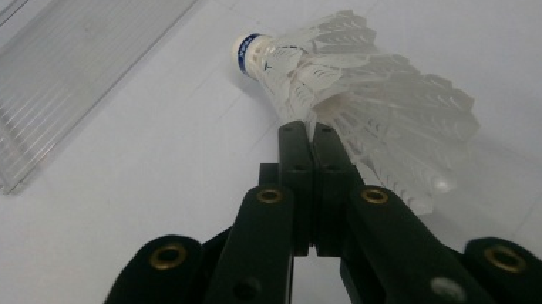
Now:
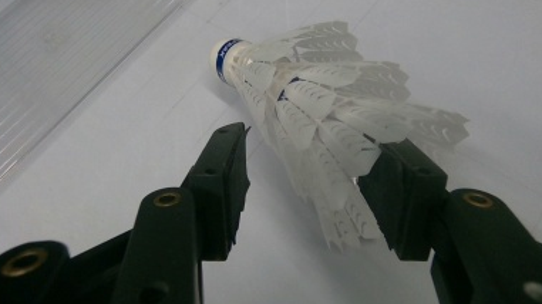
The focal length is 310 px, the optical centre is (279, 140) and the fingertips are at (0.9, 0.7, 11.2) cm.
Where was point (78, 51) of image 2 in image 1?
[114, 38]
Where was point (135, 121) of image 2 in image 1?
[164, 101]
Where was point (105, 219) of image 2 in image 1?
[138, 187]
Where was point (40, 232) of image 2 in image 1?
[83, 197]
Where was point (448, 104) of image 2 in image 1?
[458, 83]
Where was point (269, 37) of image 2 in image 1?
[289, 28]
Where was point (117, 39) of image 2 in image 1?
[148, 26]
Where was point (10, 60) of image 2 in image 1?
[56, 47]
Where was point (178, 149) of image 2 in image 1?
[201, 126]
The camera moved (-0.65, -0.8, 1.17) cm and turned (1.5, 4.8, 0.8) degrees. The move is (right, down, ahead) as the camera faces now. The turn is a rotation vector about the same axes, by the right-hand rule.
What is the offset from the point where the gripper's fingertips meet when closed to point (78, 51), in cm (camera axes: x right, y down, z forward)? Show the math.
Same point in image 1: (114, 38)
Lens distortion: small
Without the rotation = (114, 38) rotated by (-1.5, -4.8, -0.8) degrees = (79, 45)
Parallax in y = 45 − 51 = -6 px, too small to triangulate
Depth by eye ≈ 22.4 cm
Right of the camera = (x − centre x) × depth ÷ focal length = (78 − 279) × 22.4 ÷ 310 = -14.5 cm
Down from the camera = (y − centre y) × depth ÷ focal length = (51 − 140) × 22.4 ÷ 310 = -6.4 cm
Offset = (right, down, depth) − fingertips = (-14.5, -6.4, 22.4) − (0.9, 0.7, 11.2) = (-15.4, -7.1, 11.2) cm
Would the fingertips close on that exact spot? no
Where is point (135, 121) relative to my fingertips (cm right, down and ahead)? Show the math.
Same point in image 1: (164, 101)
Lens distortion: small
Without the rotation = (164, 101) rotated by (-1.5, -4.8, -0.8) degrees = (133, 110)
Parallax in y = 110 − 121 = -11 px
Pixels from centre = 110 − 140 = -30 px
Depth = (focal length × move down − pixels from centre × move ahead) ÷ parallax = (310 × (-0.8) − (-30) × 1.17) ÷ (-11) = (-248 − (-35.1)) ÷ (-11) = -212.9 ÷ (-11) = 19.4 cm
Right of the camera = (x − centre x) × depth ÷ focal length = (135 − 279) × 19.4 ÷ 310 = -9.0 cm
Down from the camera = (y − centre y) × depth ÷ focal length = (121 − 140) × 19.4 ÷ 310 = -1.2 cm
Offset = (right, down, depth) − fingertips = (-9.0, -1.2, 19.4) − (0.9, 0.7, 11.2) = (-9.9, -1.9, 8.2) cm
Would the fingertips close on that exact spot? no
